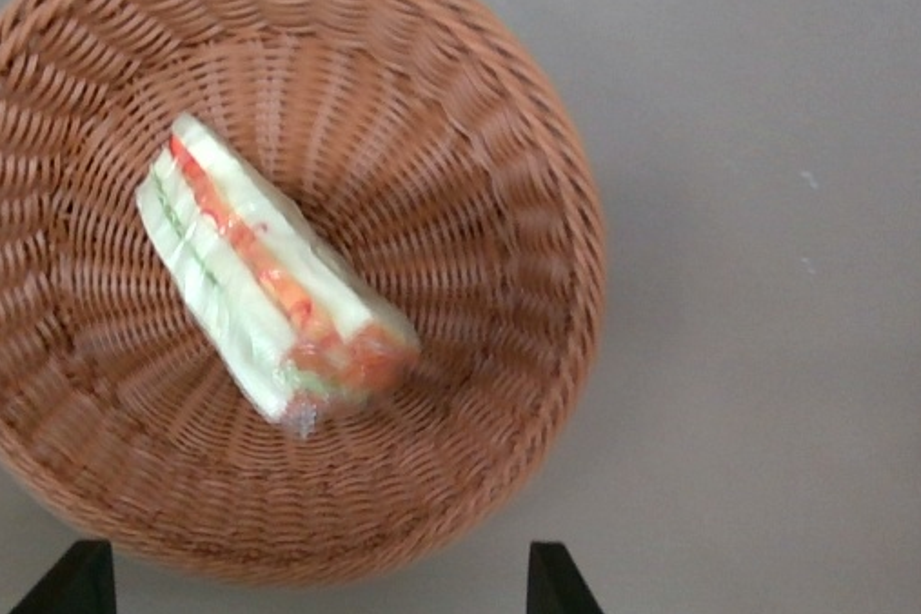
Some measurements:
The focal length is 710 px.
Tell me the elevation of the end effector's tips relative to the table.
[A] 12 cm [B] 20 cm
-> B
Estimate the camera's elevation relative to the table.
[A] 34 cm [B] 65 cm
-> A
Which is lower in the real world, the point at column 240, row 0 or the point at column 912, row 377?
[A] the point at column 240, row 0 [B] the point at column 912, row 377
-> B
